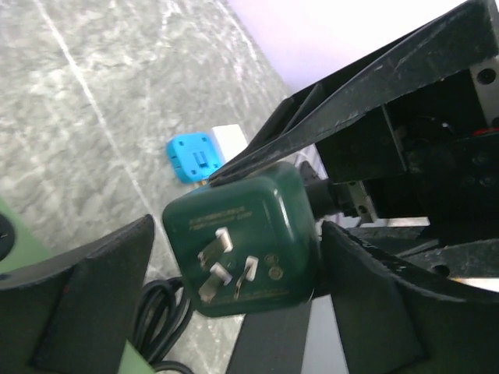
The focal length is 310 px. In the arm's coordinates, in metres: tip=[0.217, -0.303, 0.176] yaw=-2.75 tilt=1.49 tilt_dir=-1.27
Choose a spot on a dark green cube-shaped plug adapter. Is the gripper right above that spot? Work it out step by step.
Dark green cube-shaped plug adapter: pixel (243, 237)
Spot straight below the gripper: (236, 225)
Error right in the image ~ -0.014 m, ignoring height (the point only appears right of the landing spot because of the viewpoint)
Error up in the image ~ -0.016 m
Image right, in the arm's axes = (cos(yaw), sin(yaw)) = (cos(-2.75), sin(-2.75)) = (-0.924, -0.382)
Image up, in the arm's axes = (-sin(yaw), cos(yaw)) = (0.382, -0.924)
Move = error right * image right + error up * image up = -0.014 * (-0.924, -0.382) + (-0.016) * (0.382, -0.924) = (0.007, 0.020) m
Target = tip + move = (0.217, -0.303) + (0.007, 0.020) = (0.224, -0.283) m
Distance to move = sqrt(0.007**2 + 0.020**2) = 0.021 m
Lined up (within 0.02 m)? 0.021 >= 0.02, so no
